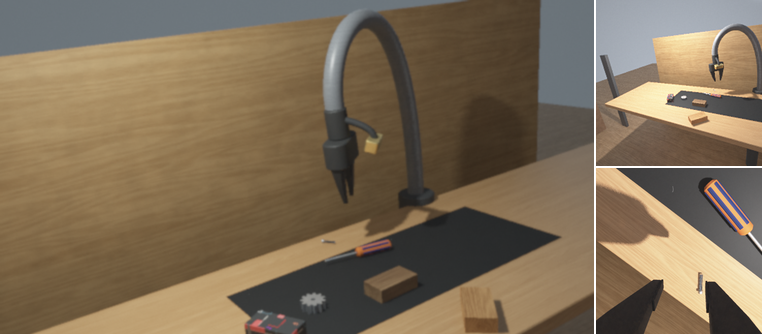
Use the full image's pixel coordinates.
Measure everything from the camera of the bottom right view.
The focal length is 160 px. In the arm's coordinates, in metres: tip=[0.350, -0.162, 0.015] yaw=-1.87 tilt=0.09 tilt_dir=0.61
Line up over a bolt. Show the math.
Bolt: pixel (700, 284)
Going straight down, the gripper lands at: (696, 249)
Error right in the image ~ 0.008 m
Error up in the image ~ -0.050 m
Image right, in the arm's axes = (cos(yaw), sin(yaw)) = (cos(-1.87), sin(-1.87)) = (-0.295, -0.956)
Image up, in the arm's axes = (-sin(yaw), cos(yaw)) = (0.956, -0.295)
Move = error right * image right + error up * image up = 0.008 * (-0.295, -0.956) + (-0.050) * (0.956, -0.295) = (-0.050, 0.007) m
Target = tip + move = (0.350, -0.162) + (-0.050, 0.007) = (0.300, -0.155) m
Distance to move = sqrt((-0.050)**2 + 0.007**2) = 0.050 m
Already lined up (within 0.02 m)? 0.050 >= 0.02, so no
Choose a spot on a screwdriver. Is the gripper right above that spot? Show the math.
Screwdriver: pixel (733, 213)
Going straight down, the gripper lands at: (696, 249)
Error right in the image ~ 0.044 m
Error up in the image ~ 0.052 m
Image right, in the arm's axes = (cos(yaw), sin(yaw)) = (cos(-1.87), sin(-1.87)) = (-0.295, -0.956)
Image up, in the arm's axes = (-sin(yaw), cos(yaw)) = (0.956, -0.295)
Move = error right * image right + error up * image up = 0.044 * (-0.295, -0.956) + 0.052 * (0.956, -0.295) = (0.037, -0.057) m
Target = tip + move = (0.350, -0.162) + (0.037, -0.057) = (0.387, -0.219) m
Distance to move = sqrt(0.037**2 + (-0.057)**2) = 0.068 m
Lined up (within 0.02 m)? 0.068 >= 0.02, so no
